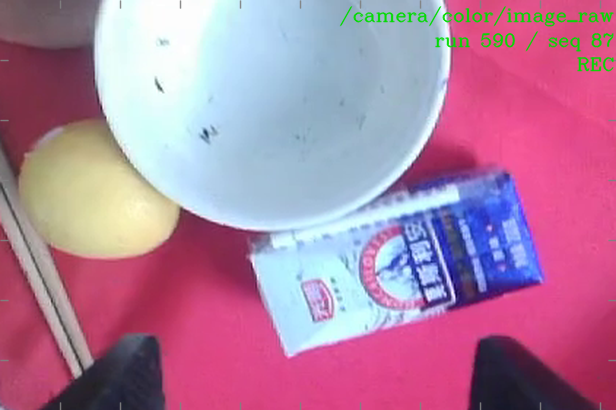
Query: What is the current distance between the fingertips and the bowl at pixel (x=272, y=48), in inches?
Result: Distance is 8.2 in.
